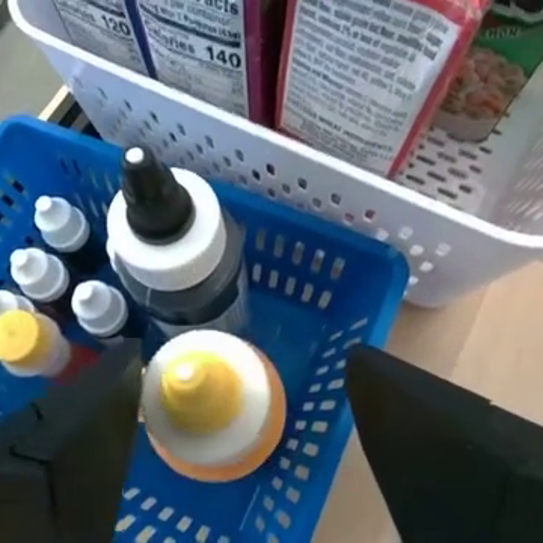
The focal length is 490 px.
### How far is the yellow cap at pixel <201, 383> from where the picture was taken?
9.9 cm

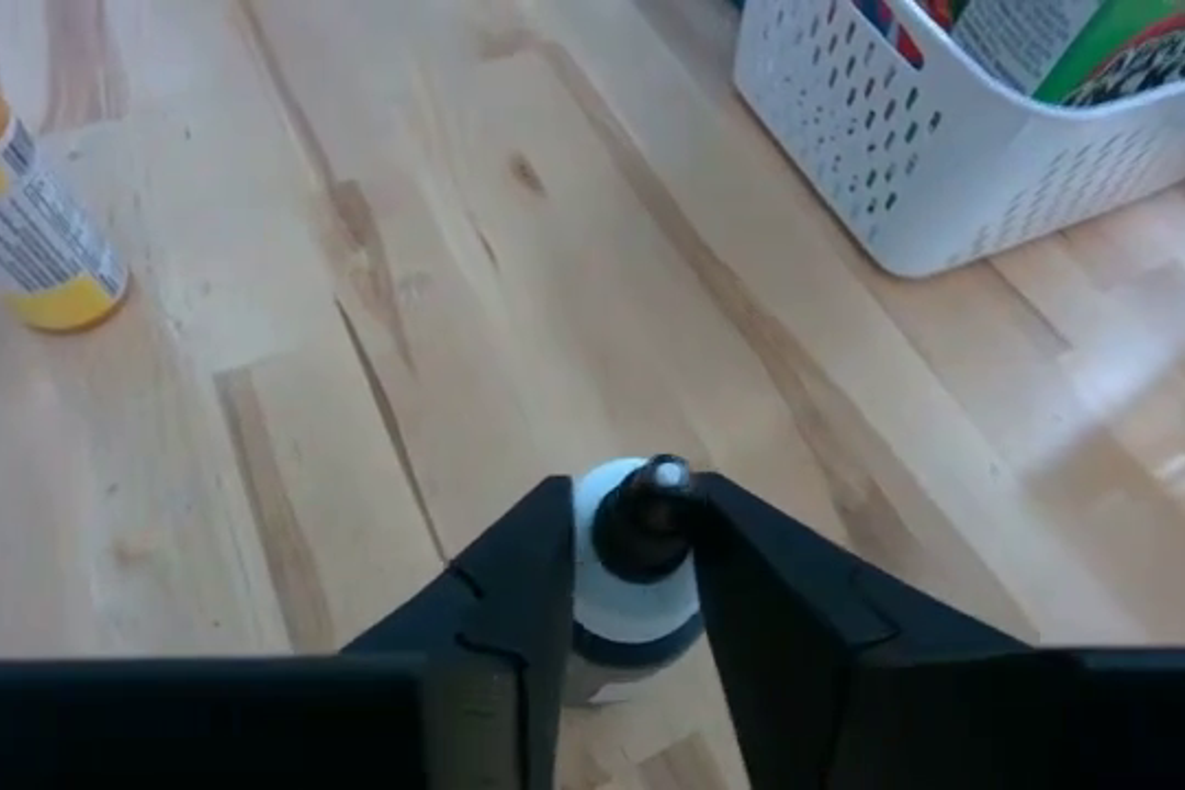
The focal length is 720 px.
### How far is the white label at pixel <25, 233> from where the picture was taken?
19.2 cm

